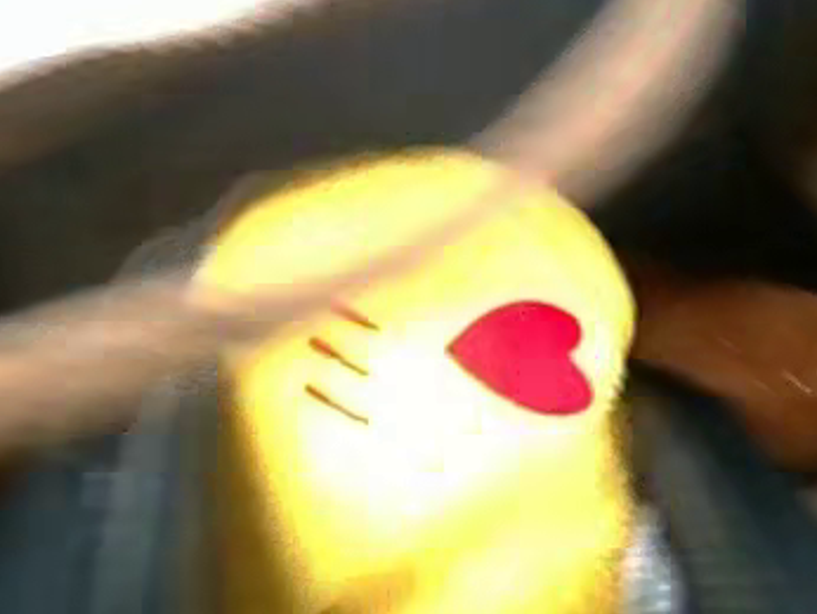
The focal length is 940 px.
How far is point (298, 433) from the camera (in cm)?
7.8
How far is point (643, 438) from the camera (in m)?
0.08
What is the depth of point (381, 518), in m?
0.07
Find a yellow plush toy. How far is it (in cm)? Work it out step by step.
Position in the image: (426, 506)
Edges: (217, 510), (635, 521)
Size in pixels = √((635 - 217)² + (521 - 510)²) = 418 px
Actual size ≈ 3.4 cm
Distance from the camera = focal length · actual size / size in pixels = 940 · 3.4 / 418 = 7.6 cm
